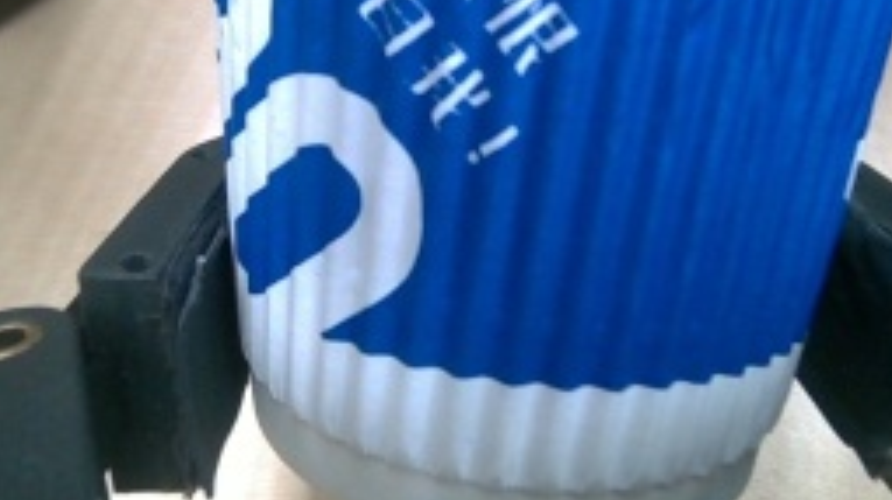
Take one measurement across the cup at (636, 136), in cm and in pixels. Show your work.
Physical size ≈ 5.3 cm
Edges: (229, 136), (858, 136)
Size in the image = 858 − 229 = 629 px
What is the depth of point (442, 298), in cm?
6.0
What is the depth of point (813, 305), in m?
0.070
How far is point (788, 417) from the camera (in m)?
0.159
